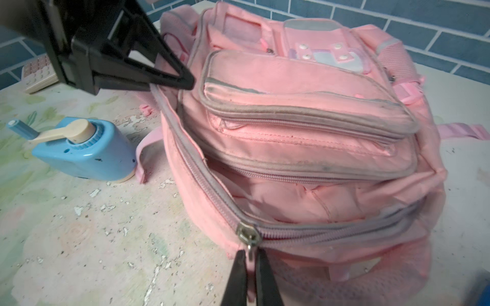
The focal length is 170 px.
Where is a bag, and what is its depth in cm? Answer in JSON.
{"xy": [300, 135], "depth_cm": 15.6}
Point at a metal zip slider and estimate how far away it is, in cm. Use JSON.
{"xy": [249, 235], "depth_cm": 8.7}
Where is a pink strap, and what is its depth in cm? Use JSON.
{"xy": [451, 130], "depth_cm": 26.7}
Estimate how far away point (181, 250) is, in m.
0.19
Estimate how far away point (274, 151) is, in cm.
14.9
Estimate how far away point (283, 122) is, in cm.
15.1
